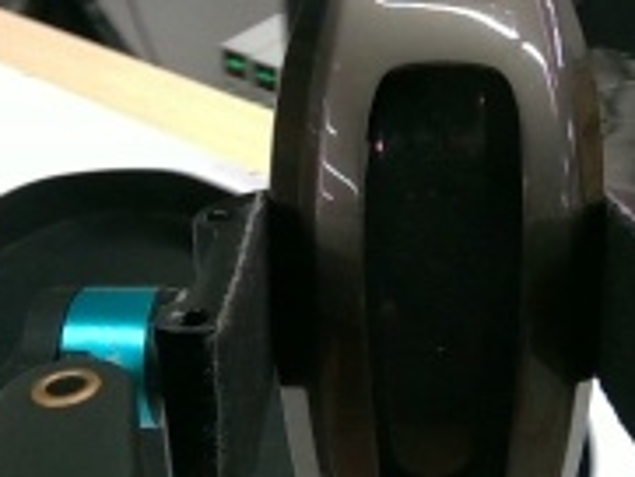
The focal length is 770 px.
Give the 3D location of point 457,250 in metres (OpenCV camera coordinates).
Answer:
(0.015, 0.001, 0.083)

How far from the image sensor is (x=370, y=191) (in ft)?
0.272

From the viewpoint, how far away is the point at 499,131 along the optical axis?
0.080 metres

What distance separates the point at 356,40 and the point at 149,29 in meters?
2.095

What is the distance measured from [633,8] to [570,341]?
12.7 centimetres

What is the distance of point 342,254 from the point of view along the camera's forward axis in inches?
3.33

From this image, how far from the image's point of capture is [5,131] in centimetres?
47.3

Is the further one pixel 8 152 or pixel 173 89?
pixel 173 89

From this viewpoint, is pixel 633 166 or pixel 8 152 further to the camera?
pixel 633 166

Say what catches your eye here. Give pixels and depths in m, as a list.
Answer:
- glossy brown case (436,278): 0.084 m

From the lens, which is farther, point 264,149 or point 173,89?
point 173,89

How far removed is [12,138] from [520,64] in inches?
17.28

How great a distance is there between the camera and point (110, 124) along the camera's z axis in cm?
48.1

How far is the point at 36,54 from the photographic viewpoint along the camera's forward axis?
574mm

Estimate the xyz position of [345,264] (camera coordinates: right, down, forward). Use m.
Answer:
(0.003, 0.003, 0.085)

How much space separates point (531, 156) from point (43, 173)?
401 millimetres

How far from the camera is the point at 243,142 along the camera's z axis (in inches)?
18.88

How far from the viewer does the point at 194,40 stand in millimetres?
2007
